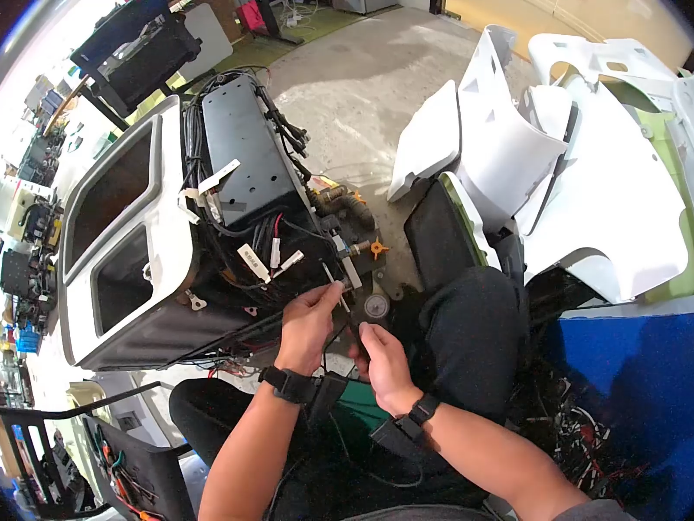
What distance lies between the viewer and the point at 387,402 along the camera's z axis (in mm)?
303

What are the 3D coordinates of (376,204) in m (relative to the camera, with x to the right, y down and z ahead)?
(0.101, -0.193, 0.906)

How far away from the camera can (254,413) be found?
25.7cm

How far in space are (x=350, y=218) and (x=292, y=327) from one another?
0.501 m

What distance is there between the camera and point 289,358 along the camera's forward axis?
0.954 ft

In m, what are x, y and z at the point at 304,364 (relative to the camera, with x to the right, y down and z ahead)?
(-0.050, 0.122, 0.296)

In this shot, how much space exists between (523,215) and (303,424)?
1.887ft

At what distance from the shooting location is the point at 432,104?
0.700 metres

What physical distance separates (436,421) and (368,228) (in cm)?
57.8

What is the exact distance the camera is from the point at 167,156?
301 millimetres

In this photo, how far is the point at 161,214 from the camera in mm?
272

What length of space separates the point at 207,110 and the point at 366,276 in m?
0.587

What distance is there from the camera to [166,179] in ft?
0.940

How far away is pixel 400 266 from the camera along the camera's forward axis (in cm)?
79.8

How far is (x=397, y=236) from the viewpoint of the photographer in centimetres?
84.9

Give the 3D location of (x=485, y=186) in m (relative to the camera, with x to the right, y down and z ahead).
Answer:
(0.299, -0.164, 0.512)

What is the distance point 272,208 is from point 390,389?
0.826 feet
